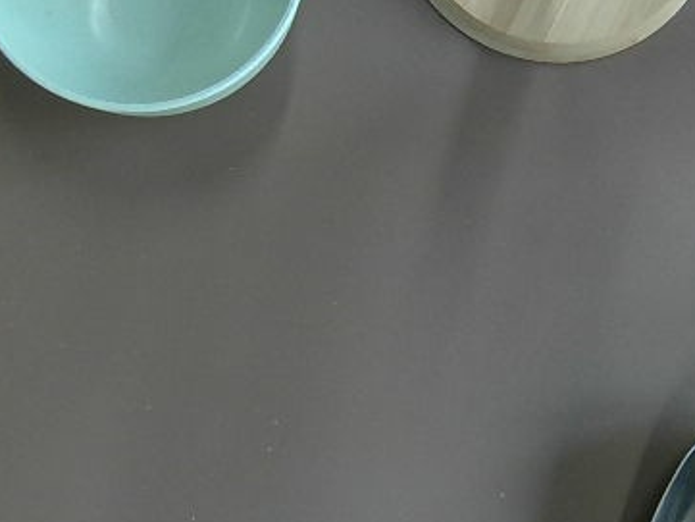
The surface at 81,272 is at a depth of 0.41m.
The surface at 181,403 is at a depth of 0.40m.
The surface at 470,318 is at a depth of 0.40m.
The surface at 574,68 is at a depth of 0.41m.
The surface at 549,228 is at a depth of 0.40m.
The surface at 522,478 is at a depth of 0.39m.
